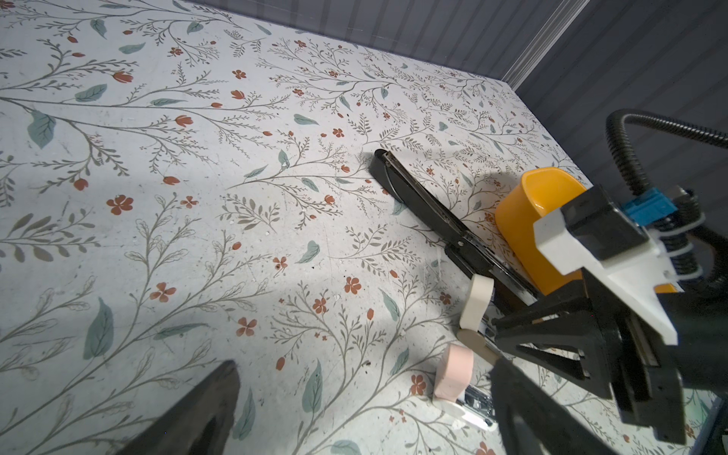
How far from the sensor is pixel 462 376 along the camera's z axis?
0.16m

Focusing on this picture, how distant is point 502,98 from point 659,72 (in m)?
0.29

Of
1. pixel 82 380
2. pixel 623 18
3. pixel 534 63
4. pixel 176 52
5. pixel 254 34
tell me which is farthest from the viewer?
pixel 534 63

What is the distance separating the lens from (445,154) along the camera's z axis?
41.6 centimetres

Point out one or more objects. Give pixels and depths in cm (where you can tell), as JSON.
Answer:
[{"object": "pink stapler", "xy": [453, 374], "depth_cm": 16.5}, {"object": "yellow bin", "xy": [528, 220]}]

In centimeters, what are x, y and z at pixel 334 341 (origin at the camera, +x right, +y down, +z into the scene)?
(-2.4, 8.7, 21.0)

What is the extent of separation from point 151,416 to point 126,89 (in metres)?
0.28

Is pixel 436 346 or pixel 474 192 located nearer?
pixel 436 346

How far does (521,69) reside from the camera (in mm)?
740

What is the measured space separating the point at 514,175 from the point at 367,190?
1.045ft

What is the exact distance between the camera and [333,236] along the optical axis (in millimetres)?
260

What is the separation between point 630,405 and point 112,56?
53.3 cm

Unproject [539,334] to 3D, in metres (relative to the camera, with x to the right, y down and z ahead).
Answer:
(0.138, 0.079, 0.201)

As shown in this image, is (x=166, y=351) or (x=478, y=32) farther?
(x=478, y=32)

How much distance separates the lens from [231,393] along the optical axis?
89 millimetres

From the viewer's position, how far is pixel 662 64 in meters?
0.52

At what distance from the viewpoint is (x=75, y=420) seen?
14.0 centimetres

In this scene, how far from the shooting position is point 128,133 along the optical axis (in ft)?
0.77
